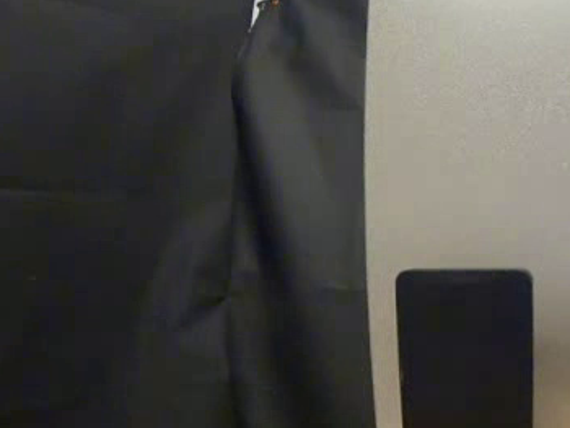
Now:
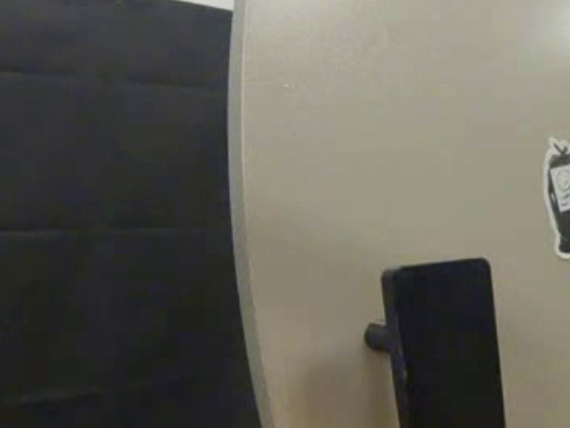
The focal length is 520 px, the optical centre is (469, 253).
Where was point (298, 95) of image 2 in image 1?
moved
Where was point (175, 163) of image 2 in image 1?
[72, 103]
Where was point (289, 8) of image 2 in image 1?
moved
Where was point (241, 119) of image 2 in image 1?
moved
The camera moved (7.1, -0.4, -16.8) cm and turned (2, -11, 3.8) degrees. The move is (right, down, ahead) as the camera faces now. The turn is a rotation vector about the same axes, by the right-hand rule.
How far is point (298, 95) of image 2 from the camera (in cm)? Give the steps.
In image 1: it moved, so can't triangulate
Depth ≈ 13.4 cm
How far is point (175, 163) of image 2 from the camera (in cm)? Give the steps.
In image 1: (72, 103)
Lens distortion: too large to triangulate
Depth ≈ 87.8 cm
